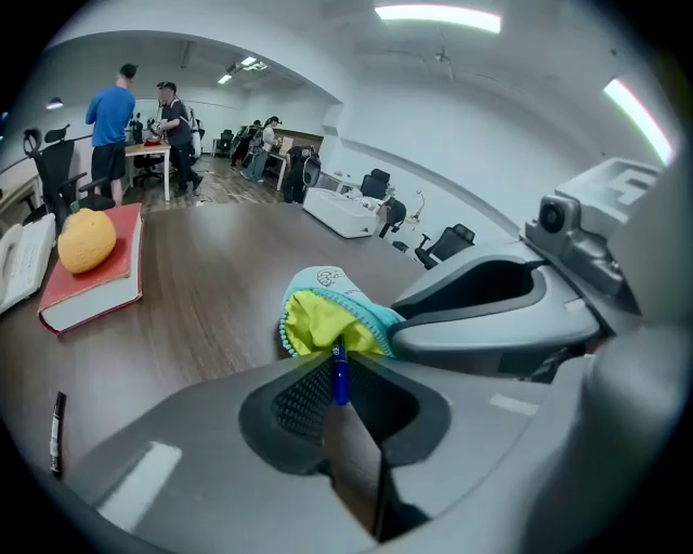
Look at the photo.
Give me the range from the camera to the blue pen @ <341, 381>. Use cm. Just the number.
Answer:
10.4
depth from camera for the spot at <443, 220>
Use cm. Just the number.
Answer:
228.7
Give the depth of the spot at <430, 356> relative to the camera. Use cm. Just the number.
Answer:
6.3
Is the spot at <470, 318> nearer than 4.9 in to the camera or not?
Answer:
yes
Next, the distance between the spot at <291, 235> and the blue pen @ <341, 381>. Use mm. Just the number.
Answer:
397
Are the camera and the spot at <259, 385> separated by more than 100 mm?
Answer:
no
